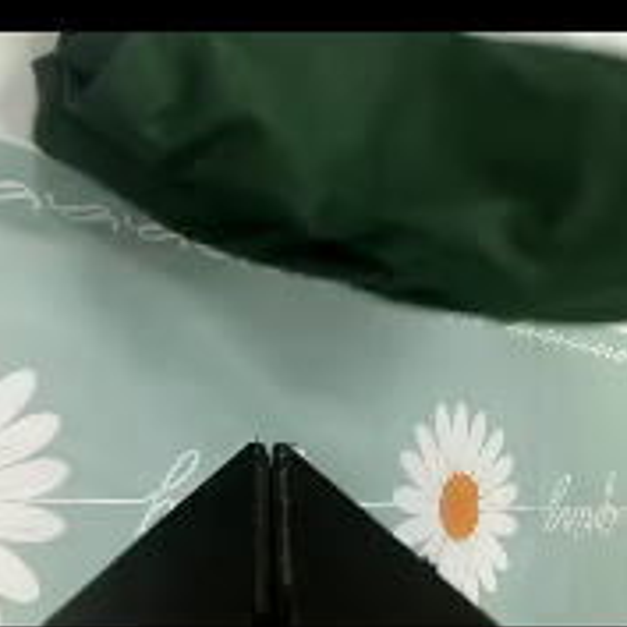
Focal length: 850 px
**Question:** What distance separates point (100, 504) from the camera?
A. 0.332 m B. 0.529 m
**Answer:** A.

**Question:** What distance separates point (161, 263) from the camera?
A. 0.189 m B. 0.364 m
**Answer:** B.

**Question:** What distance separates point (65, 221) from the camera?
A. 0.073 m B. 0.156 m C. 0.034 m D. 0.333 m
**Answer:** D.

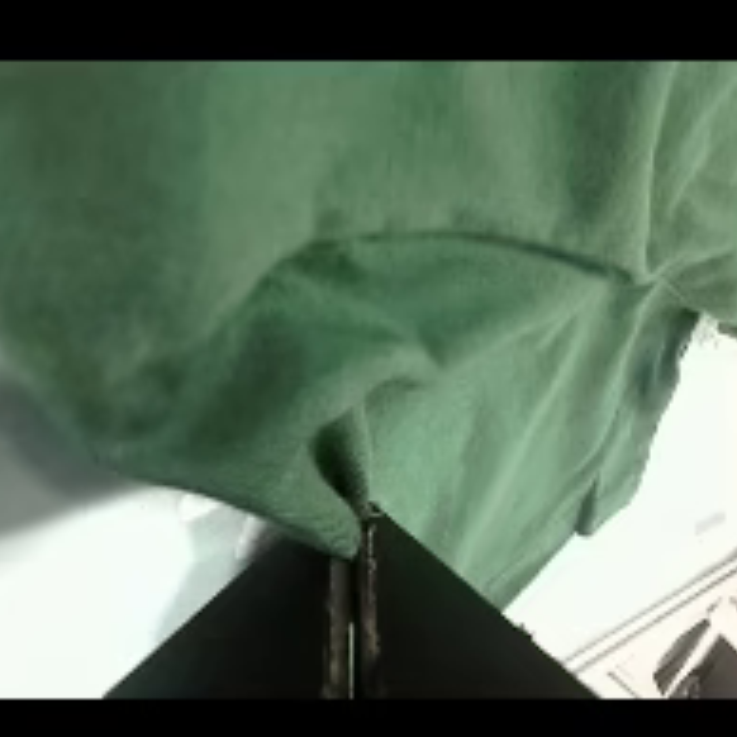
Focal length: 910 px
**Question:** What distance separates point (222, 131) from the camera?
A. 0.117 m B. 0.068 m
**Answer:** A.

**Question:** What distance separates point (621, 172) from the camera?
A. 0.089 m B. 0.043 m C. 0.188 m D. 0.394 m
**Answer:** C.

**Question:** What distance separates point (9, 180) from the camera?
A. 0.292 m B. 0.102 m C. 0.493 m D. 0.173 m
**Answer:** B.

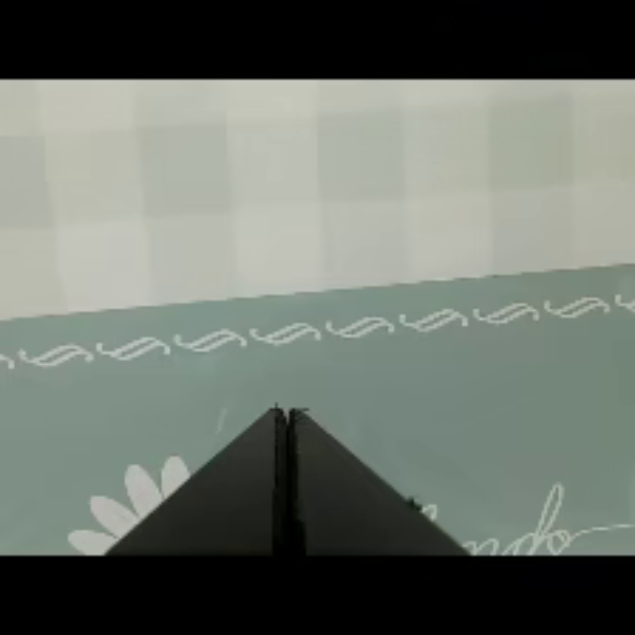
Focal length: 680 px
**Question:** What distance separates point (415, 432) from the camera?
A. 0.107 m B. 0.188 m C. 0.329 m D. 0.061 m
**Answer:** C.

**Question:** What distance separates point (574, 452) from the camera?
A. 0.669 m B. 1.328 m C. 0.170 m D. 0.337 m
**Answer:** D.

**Question:** What distance separates point (469, 384) from the camera?
A. 0.705 m B. 0.152 m C. 0.327 m
**Answer:** C.

